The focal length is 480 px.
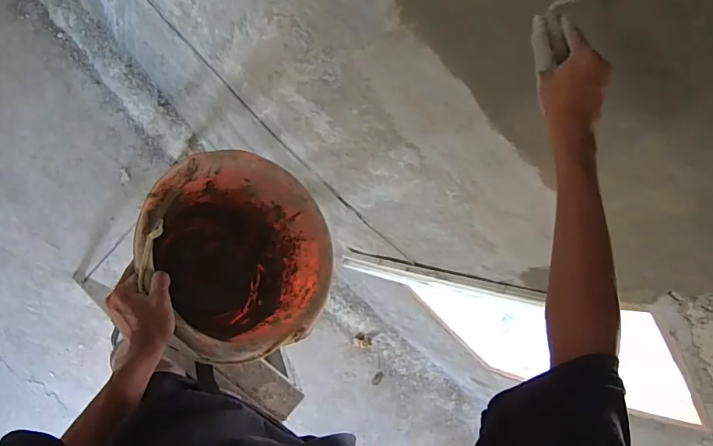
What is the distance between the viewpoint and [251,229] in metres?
0.776

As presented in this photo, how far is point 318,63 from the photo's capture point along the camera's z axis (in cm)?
103.7

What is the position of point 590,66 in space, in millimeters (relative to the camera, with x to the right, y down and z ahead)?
(231, -149, 413)

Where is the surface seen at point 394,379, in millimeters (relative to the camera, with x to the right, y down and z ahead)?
(252, 1047, 3092)

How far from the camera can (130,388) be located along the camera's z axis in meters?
0.467

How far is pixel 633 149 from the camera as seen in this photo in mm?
625

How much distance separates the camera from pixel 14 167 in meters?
1.993

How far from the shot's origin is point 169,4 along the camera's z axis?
50.53 inches

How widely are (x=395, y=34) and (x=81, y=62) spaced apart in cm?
215.4

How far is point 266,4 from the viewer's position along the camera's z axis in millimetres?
970

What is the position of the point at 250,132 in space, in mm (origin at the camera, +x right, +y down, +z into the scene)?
(-391, -330, 1722)

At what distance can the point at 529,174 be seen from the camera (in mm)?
861

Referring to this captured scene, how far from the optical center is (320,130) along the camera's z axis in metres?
1.306

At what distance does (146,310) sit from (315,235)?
0.290m

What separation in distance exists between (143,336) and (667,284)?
0.898m

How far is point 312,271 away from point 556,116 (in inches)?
17.15

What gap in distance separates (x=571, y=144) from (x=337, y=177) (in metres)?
1.093

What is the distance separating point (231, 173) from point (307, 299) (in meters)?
0.215
